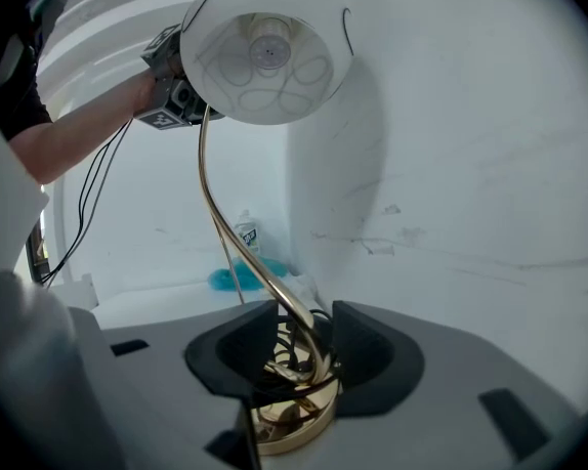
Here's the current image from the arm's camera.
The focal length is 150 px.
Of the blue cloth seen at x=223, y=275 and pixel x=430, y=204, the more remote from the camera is the blue cloth seen at x=223, y=275.
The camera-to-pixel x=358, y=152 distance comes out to 14 centimetres.
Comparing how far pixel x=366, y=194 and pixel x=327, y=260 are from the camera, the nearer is pixel x=366, y=194.
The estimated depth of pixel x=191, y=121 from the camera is 18 centimetres.
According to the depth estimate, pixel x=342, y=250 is 19 centimetres from the camera.
